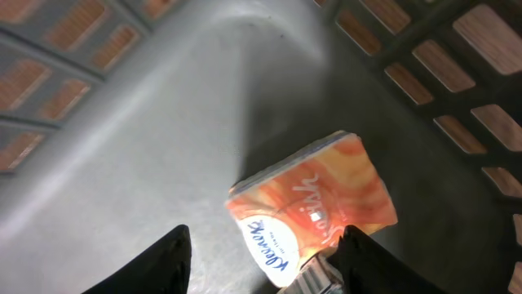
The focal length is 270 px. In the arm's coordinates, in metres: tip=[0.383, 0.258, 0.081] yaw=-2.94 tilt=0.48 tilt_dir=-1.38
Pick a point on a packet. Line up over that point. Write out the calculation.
Packet: at (318, 193)
Spot straight below the gripper: (260, 220)
Gap right in the image ≈ 0.027 m
Gap up in the image ≈ 0.013 m
Image right, in the arm's axes = (cos(yaw), sin(yaw)) = (cos(-2.94), sin(-2.94)) = (-0.980, -0.200)
Image up, in the arm's axes = (-sin(yaw), cos(yaw)) = (0.200, -0.980)
Move = gap right × image right + gap up × image up = 0.027 × (-0.980, -0.200) + 0.013 × (0.200, -0.980) = (-0.024, -0.018) m
Target = tip + move = (0.383, 0.258) + (-0.024, -0.018) = (0.359, 0.240) m
Distance to move = √((-0.024)² + (-0.018)²) = 0.030 m
Lined up before the move (within 0.02 m)? 0.030 ≥ 0.02, so no
